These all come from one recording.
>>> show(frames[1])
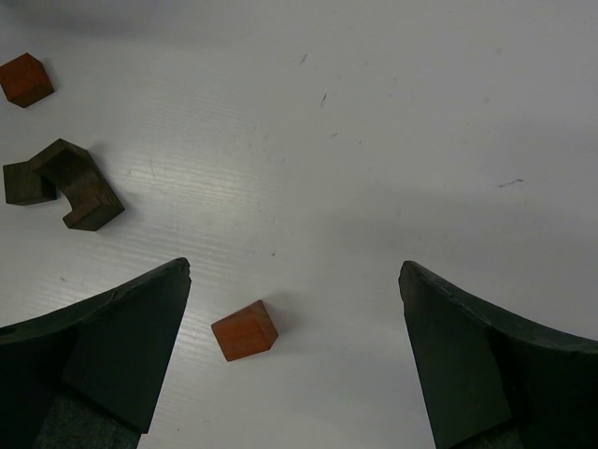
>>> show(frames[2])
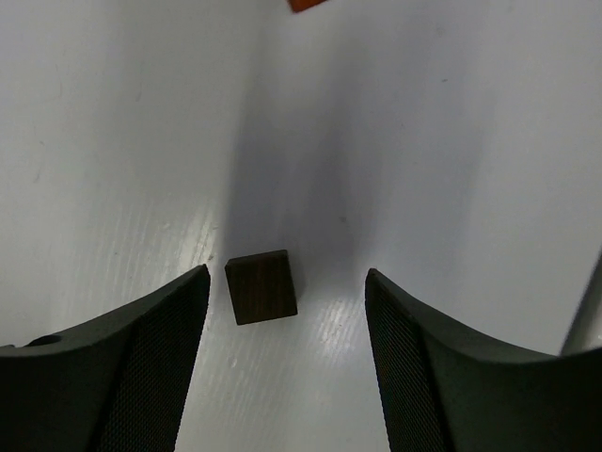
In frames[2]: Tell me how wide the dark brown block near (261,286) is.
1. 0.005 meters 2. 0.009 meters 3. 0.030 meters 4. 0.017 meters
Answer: 3.
